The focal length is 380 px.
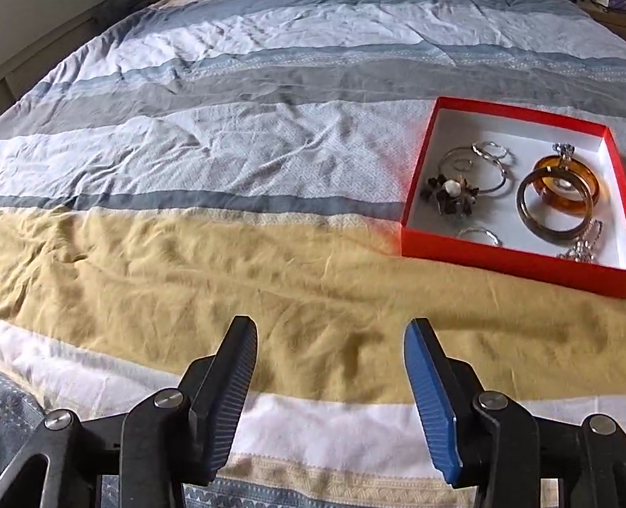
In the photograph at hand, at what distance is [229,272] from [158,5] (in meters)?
1.519

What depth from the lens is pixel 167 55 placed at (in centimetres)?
76.1

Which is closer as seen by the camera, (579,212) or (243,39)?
(579,212)

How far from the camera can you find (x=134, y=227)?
0.374m

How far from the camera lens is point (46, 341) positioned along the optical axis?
29.2 cm

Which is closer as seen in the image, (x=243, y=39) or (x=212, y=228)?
(x=212, y=228)

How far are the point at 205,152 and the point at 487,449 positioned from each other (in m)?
0.447

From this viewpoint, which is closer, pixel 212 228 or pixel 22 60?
pixel 212 228

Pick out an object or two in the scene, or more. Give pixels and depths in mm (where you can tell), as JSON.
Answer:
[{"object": "red tray", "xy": [518, 260], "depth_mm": 252}, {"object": "small nightstand", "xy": [618, 23], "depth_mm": 1042}, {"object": "silver chain", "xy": [587, 247]}]

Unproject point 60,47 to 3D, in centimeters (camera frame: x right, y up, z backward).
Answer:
(-128.1, 99.3, -139.5)

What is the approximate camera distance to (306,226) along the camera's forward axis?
340 millimetres

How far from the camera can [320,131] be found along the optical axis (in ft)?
1.432

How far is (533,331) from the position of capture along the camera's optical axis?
236mm

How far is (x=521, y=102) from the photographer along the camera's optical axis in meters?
0.416

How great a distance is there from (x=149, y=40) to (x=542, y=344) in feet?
3.840

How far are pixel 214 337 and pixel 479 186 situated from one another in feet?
0.894

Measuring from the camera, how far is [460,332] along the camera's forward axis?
0.826 ft

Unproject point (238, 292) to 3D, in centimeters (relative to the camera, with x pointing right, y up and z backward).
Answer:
(-5.8, -3.0, -29.5)
